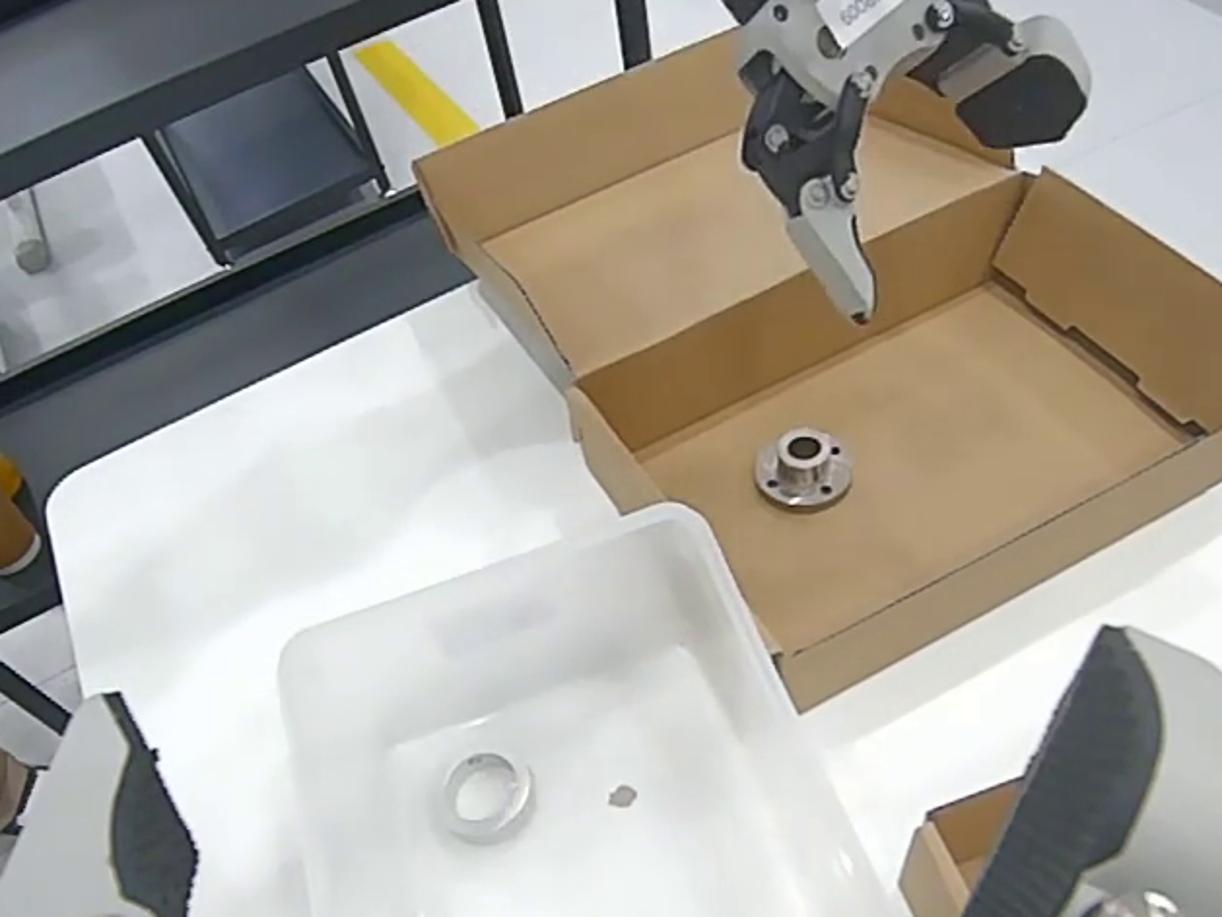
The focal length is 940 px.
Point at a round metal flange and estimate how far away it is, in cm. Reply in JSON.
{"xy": [805, 467], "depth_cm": 51.7}
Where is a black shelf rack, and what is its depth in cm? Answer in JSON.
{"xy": [10, 142], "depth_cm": 63.8}
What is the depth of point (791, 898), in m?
0.409
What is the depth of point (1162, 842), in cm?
7.8
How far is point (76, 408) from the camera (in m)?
0.972
